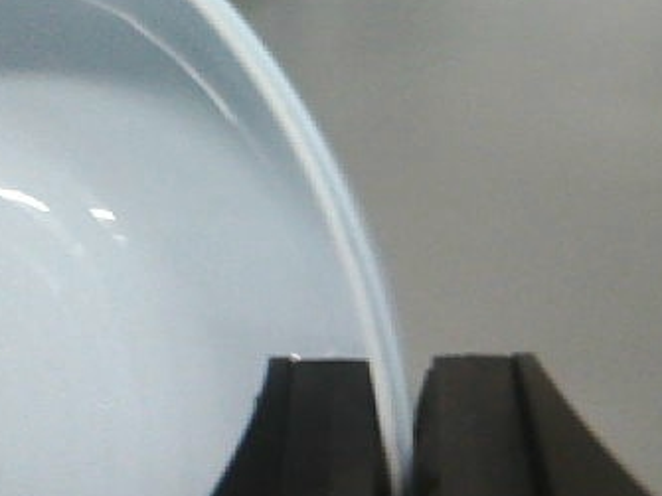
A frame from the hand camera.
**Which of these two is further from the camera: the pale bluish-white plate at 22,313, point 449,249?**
point 449,249

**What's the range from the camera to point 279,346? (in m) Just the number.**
0.15

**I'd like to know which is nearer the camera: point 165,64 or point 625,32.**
point 165,64

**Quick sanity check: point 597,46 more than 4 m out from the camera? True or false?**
False

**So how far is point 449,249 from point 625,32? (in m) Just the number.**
1.00

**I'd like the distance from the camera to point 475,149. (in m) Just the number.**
2.07

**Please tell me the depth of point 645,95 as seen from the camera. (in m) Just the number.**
2.15

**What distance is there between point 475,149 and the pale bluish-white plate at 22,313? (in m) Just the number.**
1.95

